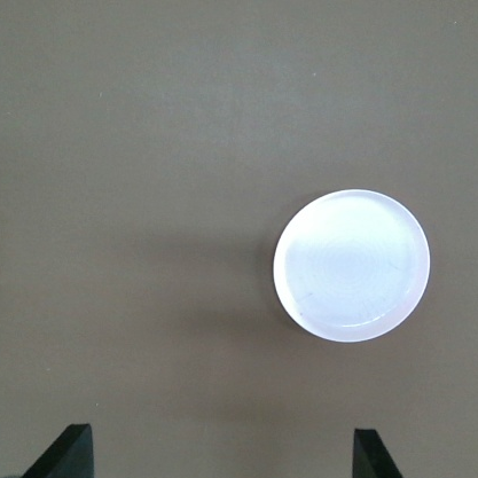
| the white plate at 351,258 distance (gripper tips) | 40.1 cm. |
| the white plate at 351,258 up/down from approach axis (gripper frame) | Up 3.8 cm. |
